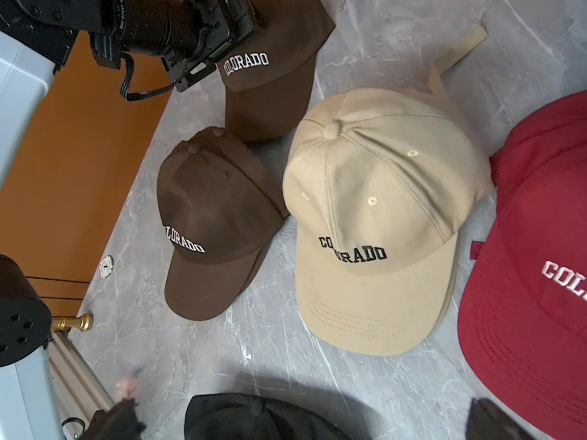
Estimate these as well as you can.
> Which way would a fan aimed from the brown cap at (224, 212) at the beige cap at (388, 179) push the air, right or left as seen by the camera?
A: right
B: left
A
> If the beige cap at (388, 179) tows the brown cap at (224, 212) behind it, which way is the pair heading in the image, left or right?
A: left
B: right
B
